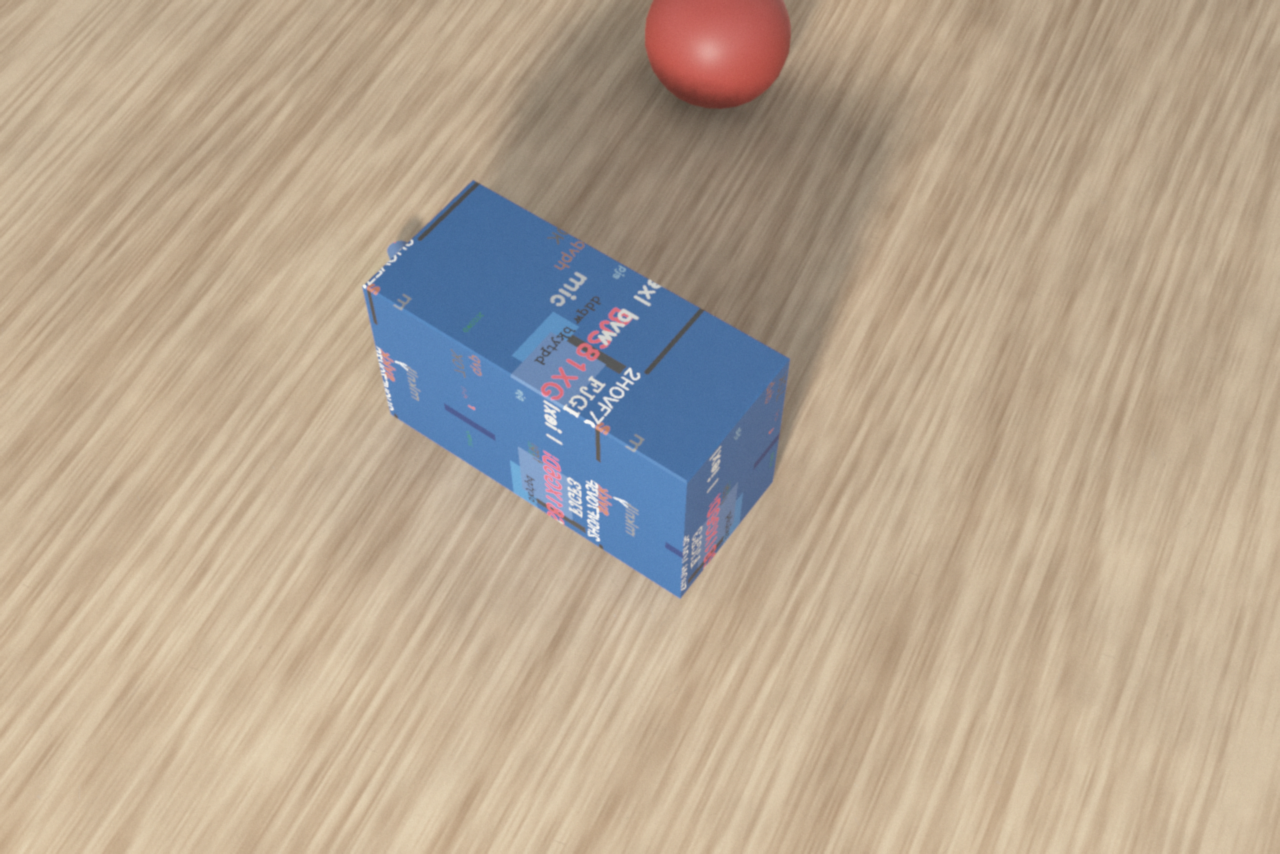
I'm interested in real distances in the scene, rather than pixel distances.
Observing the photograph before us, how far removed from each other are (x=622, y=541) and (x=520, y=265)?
0.115m

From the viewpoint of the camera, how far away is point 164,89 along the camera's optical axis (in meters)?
0.789

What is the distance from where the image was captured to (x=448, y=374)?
0.619 metres

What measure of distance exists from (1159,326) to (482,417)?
1.004 feet

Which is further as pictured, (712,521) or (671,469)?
(712,521)

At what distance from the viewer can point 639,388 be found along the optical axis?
22.98 inches

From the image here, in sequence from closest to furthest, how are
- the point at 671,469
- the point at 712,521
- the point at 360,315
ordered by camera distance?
the point at 671,469 < the point at 712,521 < the point at 360,315

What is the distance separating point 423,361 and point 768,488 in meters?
0.152

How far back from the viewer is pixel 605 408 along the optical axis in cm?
57.9

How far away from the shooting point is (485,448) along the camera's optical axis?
64.7cm

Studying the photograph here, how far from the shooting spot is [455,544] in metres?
0.649

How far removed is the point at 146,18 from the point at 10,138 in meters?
0.098

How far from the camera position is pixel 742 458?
0.607 meters

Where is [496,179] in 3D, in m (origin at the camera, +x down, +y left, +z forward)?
(-0.117, 0.068, 0.757)

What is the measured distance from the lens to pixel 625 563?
0.643m

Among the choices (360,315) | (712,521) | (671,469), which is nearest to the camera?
(671,469)

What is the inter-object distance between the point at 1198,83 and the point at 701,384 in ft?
1.193

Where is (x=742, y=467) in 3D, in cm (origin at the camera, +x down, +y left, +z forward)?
(1.5, -3.9, 61.3)

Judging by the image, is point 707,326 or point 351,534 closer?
point 707,326

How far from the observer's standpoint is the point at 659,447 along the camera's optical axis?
1.869 feet

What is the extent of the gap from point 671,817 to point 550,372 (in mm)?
168

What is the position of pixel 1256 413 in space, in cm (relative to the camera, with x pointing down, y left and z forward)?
(-0.6, -26.3, 68.6)

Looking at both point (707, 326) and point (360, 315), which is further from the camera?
point (360, 315)
